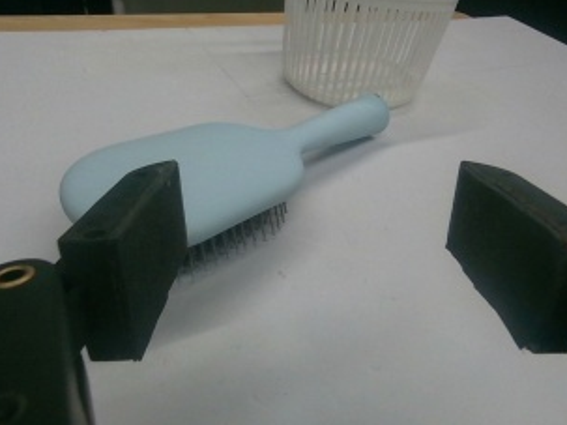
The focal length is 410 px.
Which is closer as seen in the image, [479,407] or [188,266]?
[479,407]

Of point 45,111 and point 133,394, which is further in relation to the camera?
point 45,111

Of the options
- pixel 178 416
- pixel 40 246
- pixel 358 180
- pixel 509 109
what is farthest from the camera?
pixel 509 109

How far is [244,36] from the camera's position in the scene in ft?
1.391

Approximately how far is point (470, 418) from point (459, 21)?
0.600 m

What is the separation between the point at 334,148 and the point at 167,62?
0.559 feet

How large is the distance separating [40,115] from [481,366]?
0.969ft

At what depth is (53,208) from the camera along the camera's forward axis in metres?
0.211

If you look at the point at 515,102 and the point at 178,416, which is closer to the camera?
the point at 178,416

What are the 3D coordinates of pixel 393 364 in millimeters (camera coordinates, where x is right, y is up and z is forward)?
(48, -65, 172)

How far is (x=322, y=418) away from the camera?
0.152 meters

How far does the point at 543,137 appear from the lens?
0.354 metres

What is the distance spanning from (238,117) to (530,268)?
25.3 cm

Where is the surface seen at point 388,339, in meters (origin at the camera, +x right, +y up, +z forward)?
(0.047, -0.057, 0.181)

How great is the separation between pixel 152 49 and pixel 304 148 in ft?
0.688

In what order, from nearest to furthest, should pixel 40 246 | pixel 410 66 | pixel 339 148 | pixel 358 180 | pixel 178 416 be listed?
pixel 178 416 → pixel 40 246 → pixel 358 180 → pixel 339 148 → pixel 410 66

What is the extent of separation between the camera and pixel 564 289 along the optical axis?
2.87 inches

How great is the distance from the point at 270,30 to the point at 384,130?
0.730 ft

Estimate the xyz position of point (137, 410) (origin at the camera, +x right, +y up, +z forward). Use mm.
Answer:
(-52, -71, 146)

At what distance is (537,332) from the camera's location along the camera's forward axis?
7.8 centimetres

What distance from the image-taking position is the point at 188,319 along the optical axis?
0.175 meters

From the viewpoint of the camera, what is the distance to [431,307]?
0.648ft

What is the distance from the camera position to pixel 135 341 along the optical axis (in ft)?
0.256
